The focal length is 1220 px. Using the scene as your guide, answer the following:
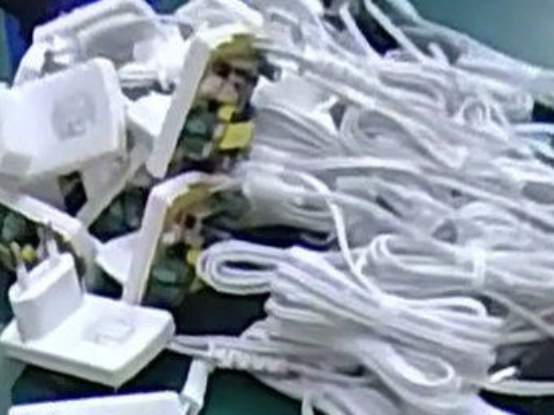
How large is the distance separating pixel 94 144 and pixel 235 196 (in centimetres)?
6.0

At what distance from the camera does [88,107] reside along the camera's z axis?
47.0cm

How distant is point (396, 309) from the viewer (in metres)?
0.407

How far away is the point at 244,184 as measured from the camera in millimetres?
460

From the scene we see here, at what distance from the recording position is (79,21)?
1.961 feet

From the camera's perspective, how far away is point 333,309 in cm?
40.8

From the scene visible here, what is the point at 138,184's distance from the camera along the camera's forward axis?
492 mm

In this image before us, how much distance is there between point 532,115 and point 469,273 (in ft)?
0.674

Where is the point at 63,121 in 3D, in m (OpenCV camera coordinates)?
(-0.084, -0.034, 0.478)

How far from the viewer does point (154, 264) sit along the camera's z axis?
17.99 inches

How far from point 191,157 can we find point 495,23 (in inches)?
15.61

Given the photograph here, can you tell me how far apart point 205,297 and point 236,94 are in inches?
3.01

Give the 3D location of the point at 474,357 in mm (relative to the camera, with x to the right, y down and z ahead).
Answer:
(62, 49, 404)

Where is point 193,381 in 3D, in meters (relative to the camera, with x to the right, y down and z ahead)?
(-0.031, 0.064, 0.447)

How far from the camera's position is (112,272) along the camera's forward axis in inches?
18.66

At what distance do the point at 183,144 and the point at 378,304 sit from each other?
0.331ft

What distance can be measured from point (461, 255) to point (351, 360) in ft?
0.166

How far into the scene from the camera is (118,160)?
0.485 metres
